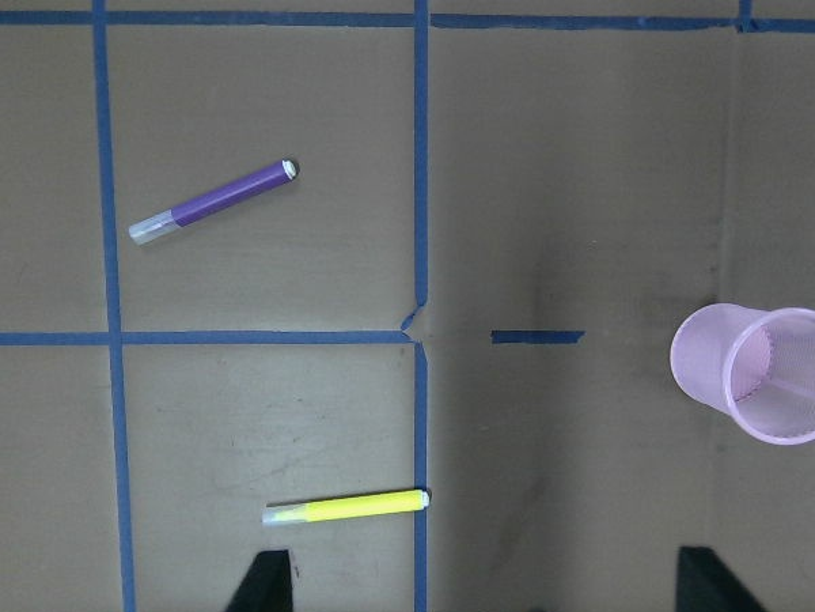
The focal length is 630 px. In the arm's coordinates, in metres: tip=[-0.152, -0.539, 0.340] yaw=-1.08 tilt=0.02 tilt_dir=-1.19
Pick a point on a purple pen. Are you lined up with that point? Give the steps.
Purple pen: at (279, 173)
Going straight down, the gripper lands at: (445, 355)
Gap right in the image ≈ -0.124 m
Gap up in the image ≈ 0.141 m
Image right, in the arm's axes = (cos(yaw), sin(yaw)) = (cos(-1.08), sin(-1.08)) = (0.471, -0.882)
Image up, in the arm's axes = (-sin(yaw), cos(yaw)) = (0.882, 0.471)
Move = gap right × image right + gap up × image up = -0.124 × (0.471, -0.882) + 0.141 × (0.882, 0.471) = (0.066, 0.176) m
Goal = tip + move = (-0.152, -0.539) + (0.066, 0.176) = (-0.086, -0.363) m
Length of the move = √(0.066² + 0.176²) = 0.188 m
Lined up (within 0.02 m)? 0.188 ≥ 0.02, so no
